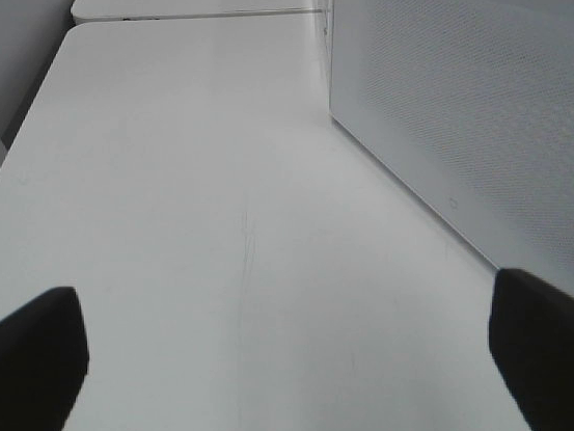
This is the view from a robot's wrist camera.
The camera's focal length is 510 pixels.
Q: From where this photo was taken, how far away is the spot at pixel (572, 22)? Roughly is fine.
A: The range from the camera to the spot at pixel (572, 22) is 0.27 metres.
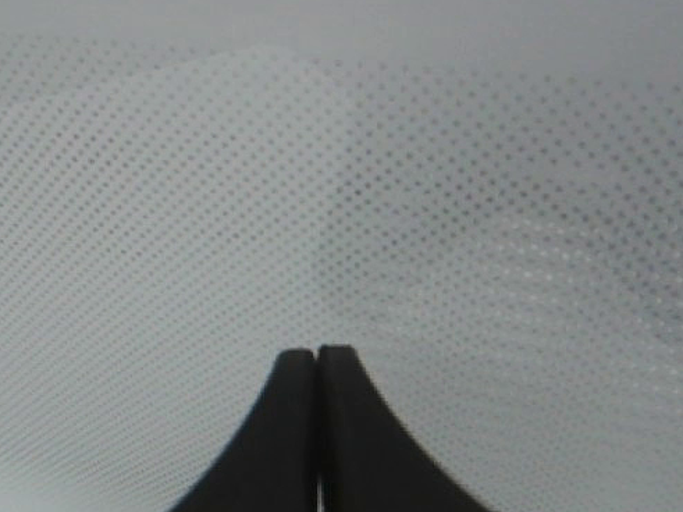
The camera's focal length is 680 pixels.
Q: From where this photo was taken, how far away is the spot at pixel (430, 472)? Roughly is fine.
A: The range from the camera to the spot at pixel (430, 472) is 0.08 metres.
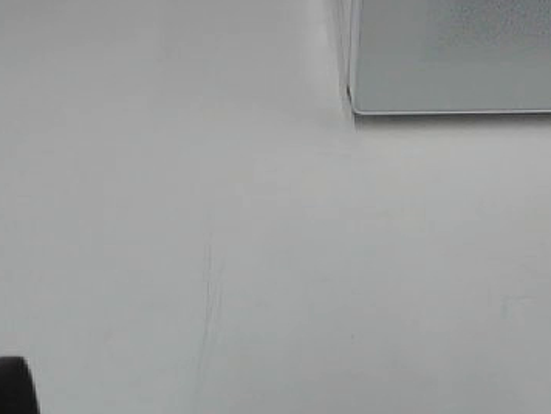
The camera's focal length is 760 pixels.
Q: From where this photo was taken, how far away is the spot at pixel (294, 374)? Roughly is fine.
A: The range from the camera to the spot at pixel (294, 374) is 0.41 metres.
